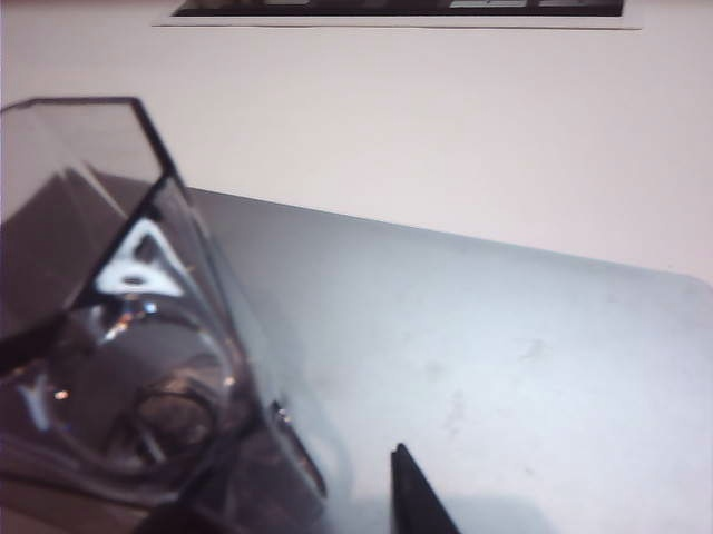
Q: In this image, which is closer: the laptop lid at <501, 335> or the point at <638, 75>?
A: The laptop lid at <501, 335>
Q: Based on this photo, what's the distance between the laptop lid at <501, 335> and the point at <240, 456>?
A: 3.8 inches
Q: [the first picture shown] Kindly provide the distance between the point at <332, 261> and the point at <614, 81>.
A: 8.0 inches
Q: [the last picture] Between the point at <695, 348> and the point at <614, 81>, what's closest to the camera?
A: The point at <695, 348>
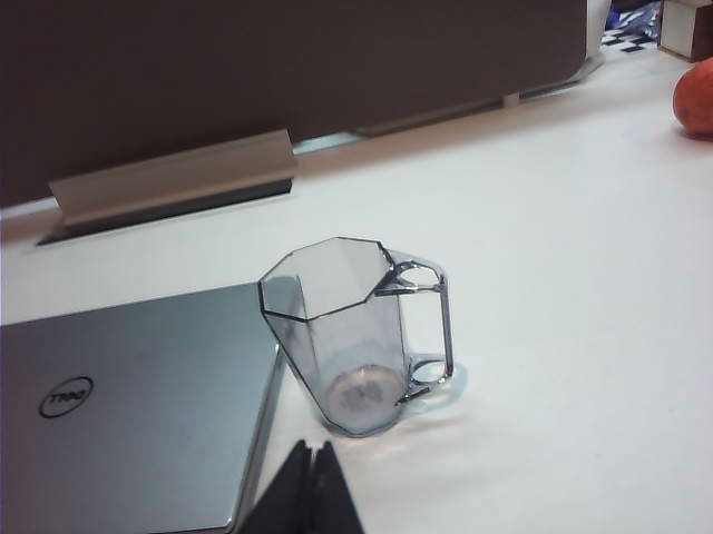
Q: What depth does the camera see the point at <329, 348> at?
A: 10.6 inches
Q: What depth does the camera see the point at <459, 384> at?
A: 13.1 inches
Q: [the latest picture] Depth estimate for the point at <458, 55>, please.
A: 26.7 inches
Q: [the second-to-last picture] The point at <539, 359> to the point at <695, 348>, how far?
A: 1.9 inches
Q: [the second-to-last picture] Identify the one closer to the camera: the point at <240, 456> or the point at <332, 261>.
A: The point at <240, 456>
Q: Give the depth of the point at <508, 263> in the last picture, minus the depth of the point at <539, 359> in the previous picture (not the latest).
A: 10.3 inches
